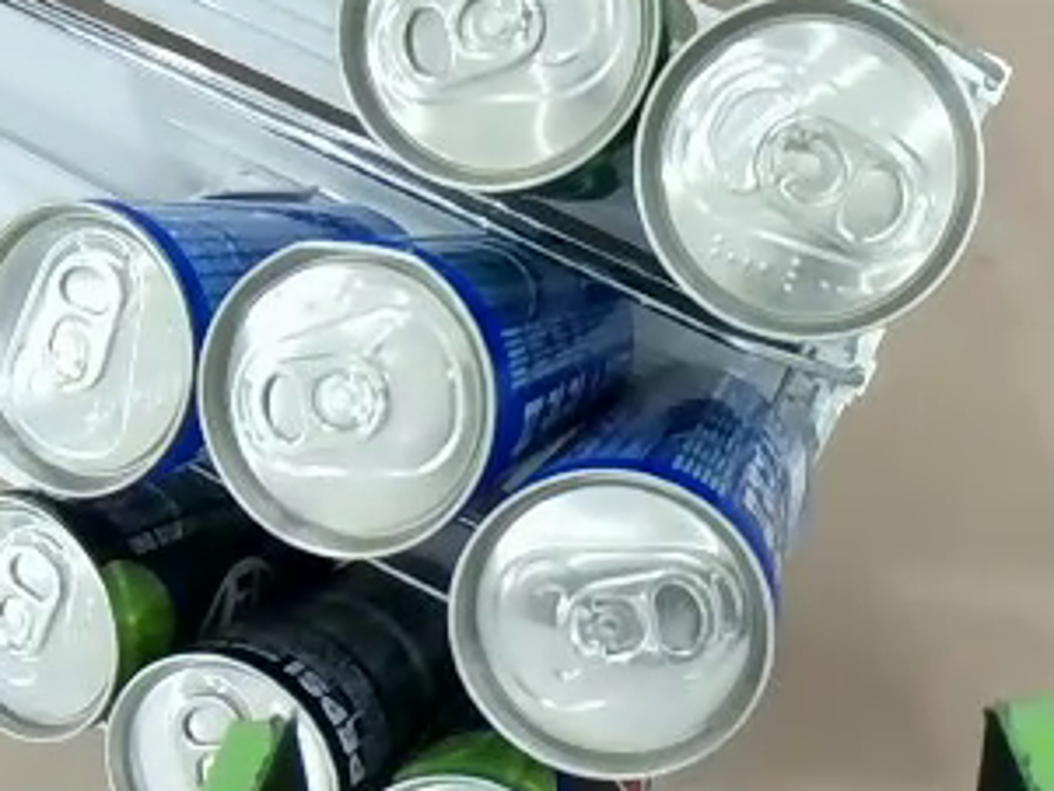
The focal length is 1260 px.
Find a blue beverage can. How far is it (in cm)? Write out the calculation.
Position in the image: (614, 614)
Endpoints: (473, 536), (778, 599)
Span in the image = √((778 − 473)² + (599 − 536)²) = 311 px
Physical span ≈ 4.9 cm
Depth = focal length × physical span / span in the image = 1260 × 4.9 / 311 = 19.9 cm
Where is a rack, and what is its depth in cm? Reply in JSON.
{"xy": [208, 33], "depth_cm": 33.8}
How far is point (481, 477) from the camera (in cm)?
19.7
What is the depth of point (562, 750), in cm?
19.7
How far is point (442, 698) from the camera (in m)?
0.27
